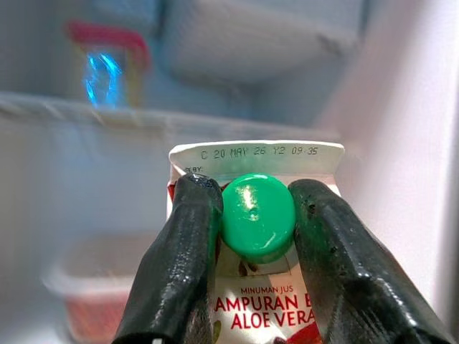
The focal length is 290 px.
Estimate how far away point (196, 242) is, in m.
0.063
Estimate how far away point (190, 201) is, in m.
0.080
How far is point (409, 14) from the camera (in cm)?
23.8
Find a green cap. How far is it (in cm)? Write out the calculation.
Pixel: (259, 209)
Edge pixels: (257, 262), (259, 174)
Span in the image = √((259 - 257)² + (262 - 174)²) = 88 px
Actual span ≈ 2.7 cm
Depth = focal length × actual span / span in the image = 290 × 2.7 / 88 = 8.9 cm
